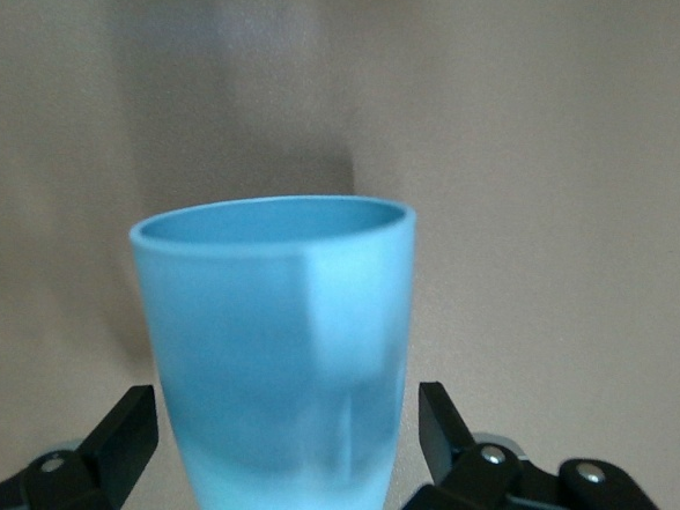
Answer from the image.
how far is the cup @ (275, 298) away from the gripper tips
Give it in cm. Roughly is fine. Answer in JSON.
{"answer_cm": 7}
